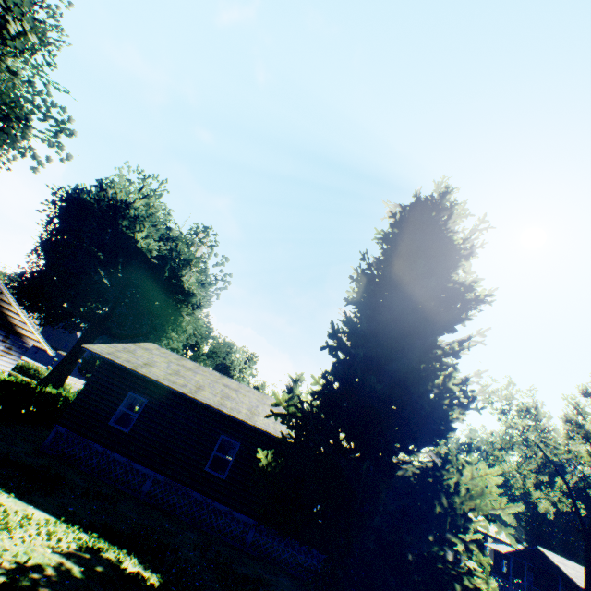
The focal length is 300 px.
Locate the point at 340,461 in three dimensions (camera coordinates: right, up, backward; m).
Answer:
(1.47, -5.45, -9.72)

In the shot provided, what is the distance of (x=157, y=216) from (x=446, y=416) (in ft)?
88.2

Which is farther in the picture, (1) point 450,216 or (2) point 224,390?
(2) point 224,390

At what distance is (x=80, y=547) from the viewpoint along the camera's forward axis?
763 centimetres

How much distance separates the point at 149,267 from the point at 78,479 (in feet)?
70.5

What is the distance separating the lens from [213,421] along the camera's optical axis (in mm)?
14422

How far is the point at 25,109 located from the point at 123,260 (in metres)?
12.1

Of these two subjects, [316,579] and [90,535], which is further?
[316,579]

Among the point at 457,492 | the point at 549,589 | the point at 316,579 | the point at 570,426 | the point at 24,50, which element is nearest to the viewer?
the point at 457,492

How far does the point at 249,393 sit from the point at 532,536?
87693mm

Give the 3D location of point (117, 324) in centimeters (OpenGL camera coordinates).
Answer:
(-2109, -345, -3506)

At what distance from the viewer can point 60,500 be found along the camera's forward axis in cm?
961

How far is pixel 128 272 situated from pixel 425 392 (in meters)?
27.1

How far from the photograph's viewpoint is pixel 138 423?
45.9ft

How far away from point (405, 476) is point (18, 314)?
21.9m

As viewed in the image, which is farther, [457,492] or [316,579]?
[316,579]

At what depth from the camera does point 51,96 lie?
1891 centimetres

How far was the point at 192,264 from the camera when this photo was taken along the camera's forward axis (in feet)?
104

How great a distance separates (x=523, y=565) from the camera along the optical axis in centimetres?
4484

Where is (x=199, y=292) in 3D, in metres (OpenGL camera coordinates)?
(-9.97, 0.33, -30.52)

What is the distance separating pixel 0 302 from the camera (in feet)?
52.6

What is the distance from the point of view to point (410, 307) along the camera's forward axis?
12570 millimetres

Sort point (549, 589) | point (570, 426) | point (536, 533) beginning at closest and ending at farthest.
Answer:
point (570, 426) → point (549, 589) → point (536, 533)
